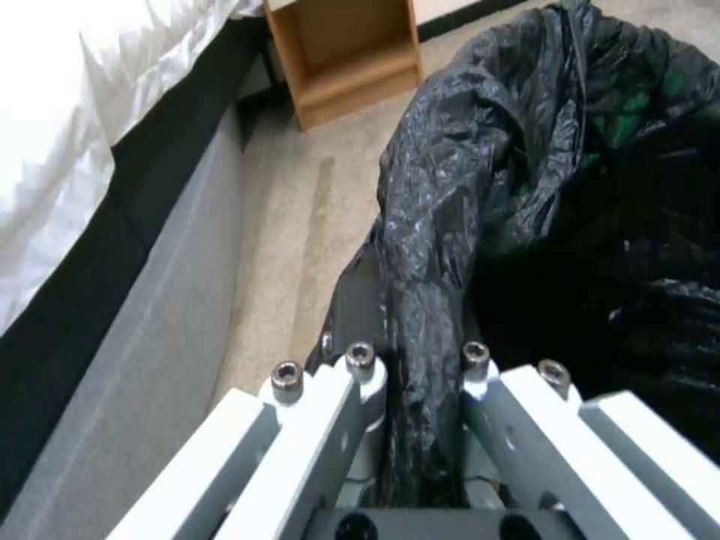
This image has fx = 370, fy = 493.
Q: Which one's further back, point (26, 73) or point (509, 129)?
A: Point (26, 73).
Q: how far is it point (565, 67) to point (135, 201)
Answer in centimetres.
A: 55.1 cm.
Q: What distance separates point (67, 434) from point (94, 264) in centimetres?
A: 15.0 cm.
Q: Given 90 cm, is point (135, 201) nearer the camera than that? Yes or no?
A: Yes.
